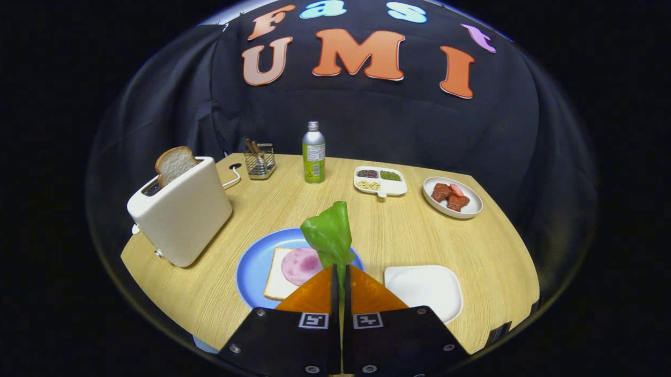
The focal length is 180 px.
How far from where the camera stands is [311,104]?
2.257ft

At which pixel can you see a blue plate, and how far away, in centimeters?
(254, 269), 23.5 centimeters

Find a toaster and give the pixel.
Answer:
(182, 212)

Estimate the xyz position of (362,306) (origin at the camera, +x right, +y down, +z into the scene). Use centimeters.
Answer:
(1.5, 7.5, 7.6)

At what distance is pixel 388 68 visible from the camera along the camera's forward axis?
505 mm

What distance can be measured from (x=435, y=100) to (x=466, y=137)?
23.5 centimetres

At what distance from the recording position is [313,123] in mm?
445

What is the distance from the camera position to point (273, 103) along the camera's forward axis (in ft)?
2.397

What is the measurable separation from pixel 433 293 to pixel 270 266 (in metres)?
0.268

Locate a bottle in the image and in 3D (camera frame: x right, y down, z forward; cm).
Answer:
(314, 153), at (-5.8, -10.9, 47.3)

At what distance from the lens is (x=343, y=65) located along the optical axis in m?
0.541

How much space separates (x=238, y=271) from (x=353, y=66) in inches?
31.81

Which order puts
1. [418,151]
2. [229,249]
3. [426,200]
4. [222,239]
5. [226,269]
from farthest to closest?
[418,151]
[426,200]
[222,239]
[229,249]
[226,269]

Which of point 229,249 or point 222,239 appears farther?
point 222,239

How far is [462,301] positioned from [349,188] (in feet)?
1.447

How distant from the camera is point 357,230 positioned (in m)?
0.359

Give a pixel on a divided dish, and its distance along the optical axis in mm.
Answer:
[380, 181], 519 mm

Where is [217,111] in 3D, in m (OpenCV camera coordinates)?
(-0.735, -0.558, 0.798)

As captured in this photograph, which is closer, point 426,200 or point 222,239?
point 222,239

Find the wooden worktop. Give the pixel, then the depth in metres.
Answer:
(412,242), 0.323 metres

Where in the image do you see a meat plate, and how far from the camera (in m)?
(453, 197), 0.439 m

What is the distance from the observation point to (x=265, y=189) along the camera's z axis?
494 mm

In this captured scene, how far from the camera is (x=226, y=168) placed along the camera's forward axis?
62.6 cm
